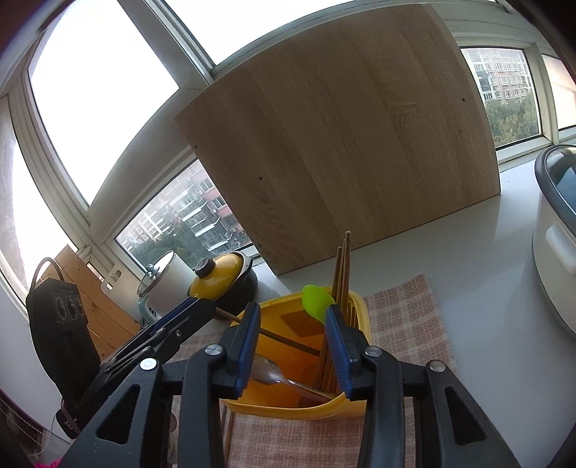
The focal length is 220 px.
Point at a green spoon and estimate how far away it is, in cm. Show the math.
Pixel: (316, 301)
Edge pixels: (308, 313), (324, 289)
Size in the image = √((324 - 308)² + (313 - 289)²) = 29 px
Real size ≈ 2.4 cm
Distance from the camera = focal length × real size / size in the image = 220 × 2.4 / 29 = 18.2 cm
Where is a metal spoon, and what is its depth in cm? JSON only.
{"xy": [268, 372], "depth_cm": 20.1}
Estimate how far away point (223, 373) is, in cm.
6.8
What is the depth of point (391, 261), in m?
0.359
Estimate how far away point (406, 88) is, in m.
0.249
